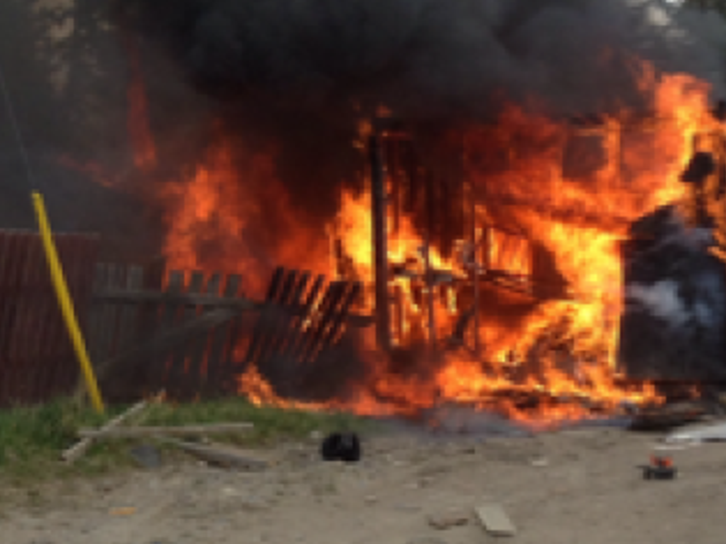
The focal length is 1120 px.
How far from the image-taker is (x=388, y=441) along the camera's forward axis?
9769mm

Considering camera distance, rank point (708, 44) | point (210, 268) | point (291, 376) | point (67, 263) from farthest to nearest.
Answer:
point (708, 44) > point (210, 268) > point (291, 376) > point (67, 263)

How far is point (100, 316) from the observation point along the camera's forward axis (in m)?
9.93

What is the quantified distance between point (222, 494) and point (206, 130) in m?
7.58

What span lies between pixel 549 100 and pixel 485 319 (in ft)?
9.09

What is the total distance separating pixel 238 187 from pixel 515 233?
3526mm

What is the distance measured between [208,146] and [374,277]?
2.75 m

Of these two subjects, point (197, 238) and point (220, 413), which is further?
point (197, 238)

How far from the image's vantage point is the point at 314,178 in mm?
14160

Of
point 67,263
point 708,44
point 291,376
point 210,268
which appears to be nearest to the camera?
point 67,263

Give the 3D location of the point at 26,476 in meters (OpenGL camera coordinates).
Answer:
(-2.20, -1.34, -7.61)

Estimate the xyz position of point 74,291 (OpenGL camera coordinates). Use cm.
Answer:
(-240, -17, -968)

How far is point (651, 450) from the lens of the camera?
9.04 meters

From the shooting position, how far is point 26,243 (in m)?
9.19

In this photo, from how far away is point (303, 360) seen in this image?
1180 centimetres

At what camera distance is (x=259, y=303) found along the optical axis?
10.9 metres

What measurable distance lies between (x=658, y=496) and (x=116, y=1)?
34.2 feet

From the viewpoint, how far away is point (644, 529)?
6.39 meters

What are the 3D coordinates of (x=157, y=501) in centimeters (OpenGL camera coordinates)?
(-132, -148, -740)

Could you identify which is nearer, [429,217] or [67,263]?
[67,263]

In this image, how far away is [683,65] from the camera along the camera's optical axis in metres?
14.1

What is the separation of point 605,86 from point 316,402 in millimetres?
5069
